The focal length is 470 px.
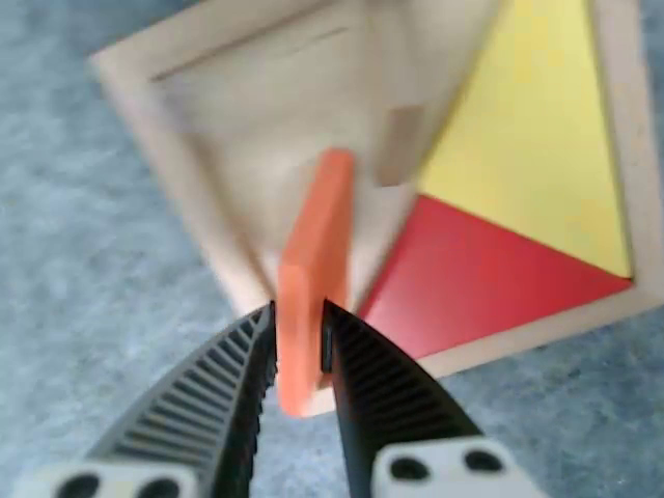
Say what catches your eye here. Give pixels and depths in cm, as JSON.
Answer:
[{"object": "red triangle", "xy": [477, 281], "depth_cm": 14.1}]

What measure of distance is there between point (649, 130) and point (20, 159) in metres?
0.164

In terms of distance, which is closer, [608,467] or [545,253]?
[545,253]

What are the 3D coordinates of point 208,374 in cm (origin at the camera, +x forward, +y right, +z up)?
(9.4, -2.3, -2.6)

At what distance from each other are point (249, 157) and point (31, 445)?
14.5 cm

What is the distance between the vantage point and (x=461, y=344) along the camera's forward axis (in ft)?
0.498

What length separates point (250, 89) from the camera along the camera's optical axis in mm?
116

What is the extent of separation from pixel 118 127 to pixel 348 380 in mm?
86

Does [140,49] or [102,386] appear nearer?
[140,49]

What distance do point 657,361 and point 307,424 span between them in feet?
0.399

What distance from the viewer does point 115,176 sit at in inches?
5.06

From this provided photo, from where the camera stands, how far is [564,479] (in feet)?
0.620

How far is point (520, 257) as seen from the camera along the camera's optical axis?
5.39 inches

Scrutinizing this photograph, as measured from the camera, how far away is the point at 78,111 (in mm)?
120

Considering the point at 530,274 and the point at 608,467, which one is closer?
the point at 530,274

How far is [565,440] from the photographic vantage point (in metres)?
0.178

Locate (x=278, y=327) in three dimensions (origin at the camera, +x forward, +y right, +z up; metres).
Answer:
(0.114, -0.010, -0.020)

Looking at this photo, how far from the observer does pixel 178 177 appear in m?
0.127
